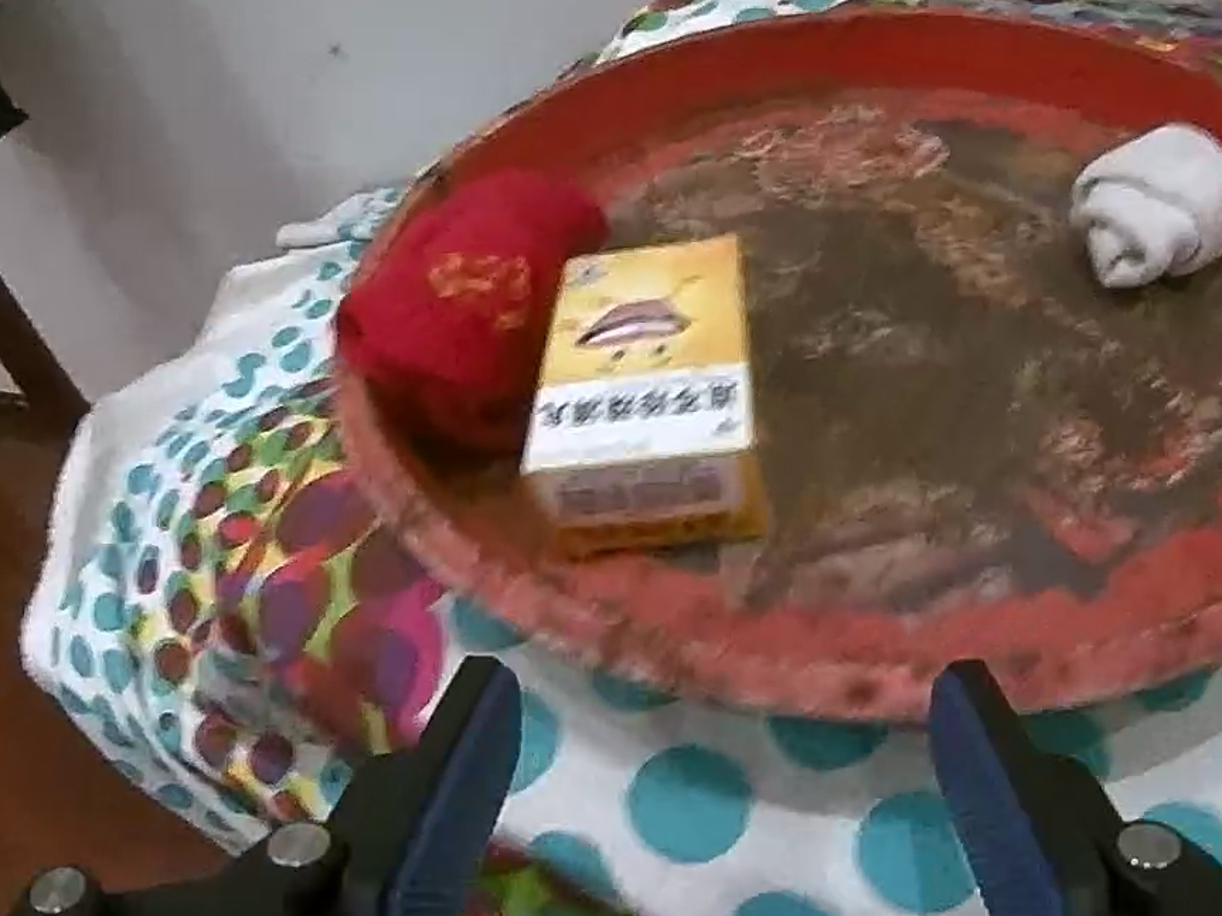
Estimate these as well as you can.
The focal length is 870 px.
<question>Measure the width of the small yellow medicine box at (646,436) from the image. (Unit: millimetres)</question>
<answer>approx. 51 millimeters</answer>
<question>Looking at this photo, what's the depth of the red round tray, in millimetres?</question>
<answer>approx. 199 millimeters</answer>
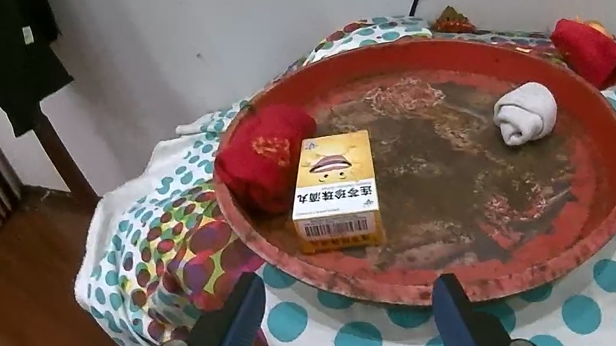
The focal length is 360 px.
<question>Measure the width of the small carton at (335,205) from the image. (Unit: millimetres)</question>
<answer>approx. 50 millimeters</answer>
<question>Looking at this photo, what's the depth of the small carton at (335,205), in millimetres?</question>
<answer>approx. 206 millimeters</answer>
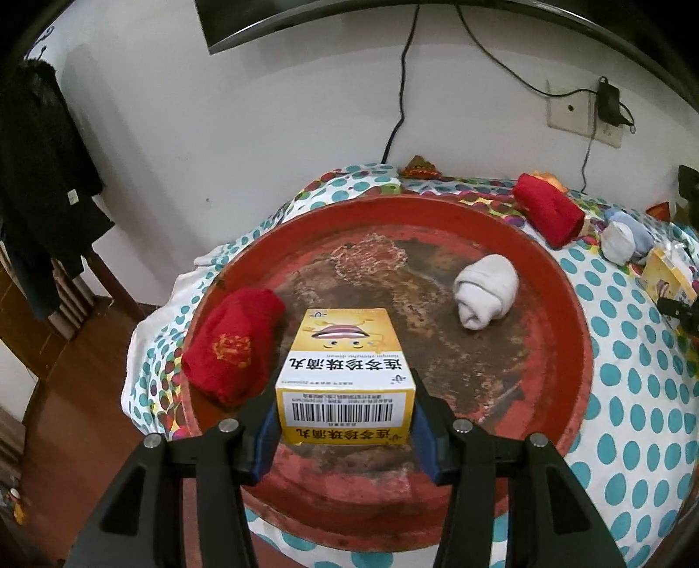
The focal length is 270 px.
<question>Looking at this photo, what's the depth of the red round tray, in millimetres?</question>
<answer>approx. 162 millimeters</answer>
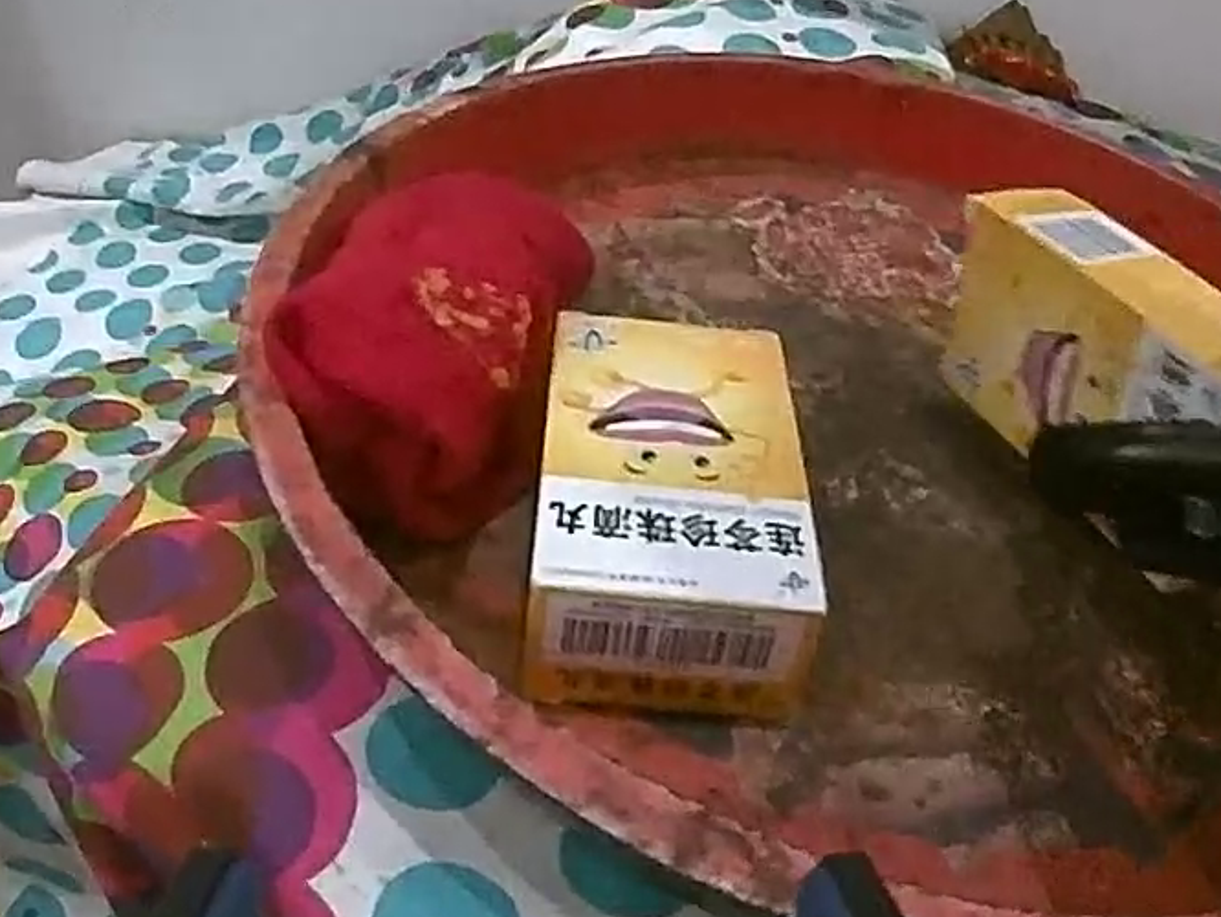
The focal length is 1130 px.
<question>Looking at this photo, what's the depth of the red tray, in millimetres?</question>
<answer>approx. 198 millimeters</answer>
